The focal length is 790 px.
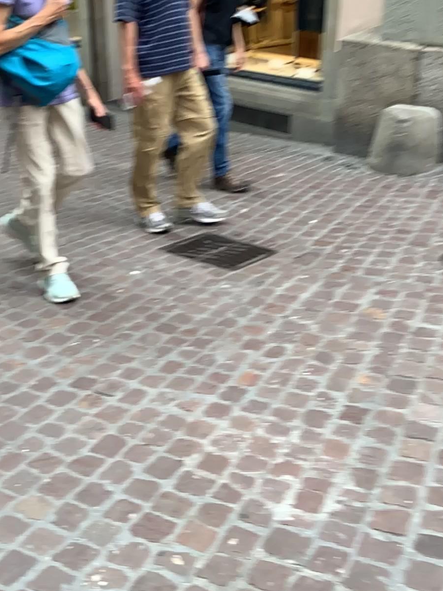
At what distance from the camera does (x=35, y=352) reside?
3.01m

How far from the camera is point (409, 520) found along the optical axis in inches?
83.1

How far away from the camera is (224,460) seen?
2.37 metres

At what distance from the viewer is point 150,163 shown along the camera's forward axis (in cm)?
419

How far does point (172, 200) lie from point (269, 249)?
36.6 inches

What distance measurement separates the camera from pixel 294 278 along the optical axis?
365 centimetres

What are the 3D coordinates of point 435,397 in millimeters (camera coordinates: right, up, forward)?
(712, -336, 2669)

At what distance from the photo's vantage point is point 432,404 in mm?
2627

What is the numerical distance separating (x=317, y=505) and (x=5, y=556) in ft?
2.65

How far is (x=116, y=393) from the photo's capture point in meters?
2.72

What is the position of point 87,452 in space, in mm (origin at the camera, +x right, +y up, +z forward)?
(-399, -465, 2399)

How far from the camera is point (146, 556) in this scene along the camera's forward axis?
6.51 feet

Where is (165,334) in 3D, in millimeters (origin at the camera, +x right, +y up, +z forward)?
(-222, -151, 3137)

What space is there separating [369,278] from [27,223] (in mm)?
1549

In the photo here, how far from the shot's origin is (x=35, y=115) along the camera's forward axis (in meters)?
3.22
